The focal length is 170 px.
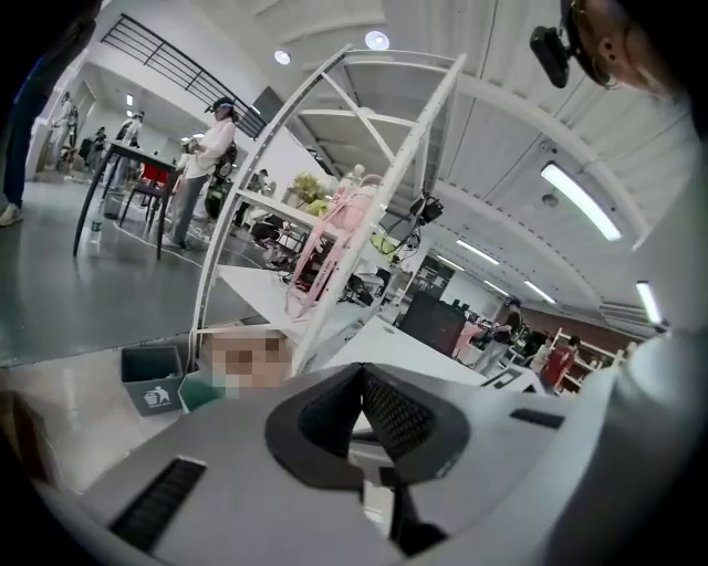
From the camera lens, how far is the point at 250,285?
676 millimetres

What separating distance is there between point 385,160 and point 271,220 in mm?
2965

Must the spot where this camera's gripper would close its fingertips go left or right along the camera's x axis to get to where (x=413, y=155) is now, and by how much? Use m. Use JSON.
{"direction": "right", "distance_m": 0.152}

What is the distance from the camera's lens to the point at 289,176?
3814 millimetres

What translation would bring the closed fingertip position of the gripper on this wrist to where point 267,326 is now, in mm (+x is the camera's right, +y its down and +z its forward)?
(-300, 96, 386)

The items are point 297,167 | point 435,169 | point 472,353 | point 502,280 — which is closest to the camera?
point 435,169

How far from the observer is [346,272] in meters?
0.426

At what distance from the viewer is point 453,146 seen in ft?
5.658

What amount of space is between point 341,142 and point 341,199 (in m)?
0.475

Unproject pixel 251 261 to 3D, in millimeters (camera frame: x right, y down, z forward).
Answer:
(-1522, -281, 2177)

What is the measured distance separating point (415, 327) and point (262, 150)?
1429mm

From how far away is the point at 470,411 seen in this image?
4.6cm

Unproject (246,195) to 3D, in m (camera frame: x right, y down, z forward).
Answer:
(-0.423, -0.328, 0.528)

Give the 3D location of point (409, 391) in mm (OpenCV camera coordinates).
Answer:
(23, 49, 63)

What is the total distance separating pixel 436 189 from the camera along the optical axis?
265.2 centimetres

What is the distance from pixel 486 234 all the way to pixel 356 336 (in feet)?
14.414

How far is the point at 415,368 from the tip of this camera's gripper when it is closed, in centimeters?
46.3

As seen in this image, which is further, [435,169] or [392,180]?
[435,169]

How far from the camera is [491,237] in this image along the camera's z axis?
327.2 cm

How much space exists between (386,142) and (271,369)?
975 millimetres

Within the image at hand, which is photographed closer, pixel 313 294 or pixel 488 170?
pixel 313 294

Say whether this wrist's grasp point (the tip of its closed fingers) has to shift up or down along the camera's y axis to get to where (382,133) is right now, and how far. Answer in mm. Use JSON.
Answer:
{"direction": "up", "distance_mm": 598}

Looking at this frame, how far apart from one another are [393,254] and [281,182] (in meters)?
4.401

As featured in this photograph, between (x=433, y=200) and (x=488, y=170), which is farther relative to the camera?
(x=488, y=170)

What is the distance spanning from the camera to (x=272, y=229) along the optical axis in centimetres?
293.6

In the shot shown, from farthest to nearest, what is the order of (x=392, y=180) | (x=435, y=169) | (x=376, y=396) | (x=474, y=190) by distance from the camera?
(x=474, y=190), (x=435, y=169), (x=392, y=180), (x=376, y=396)

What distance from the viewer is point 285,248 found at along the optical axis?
3.601m
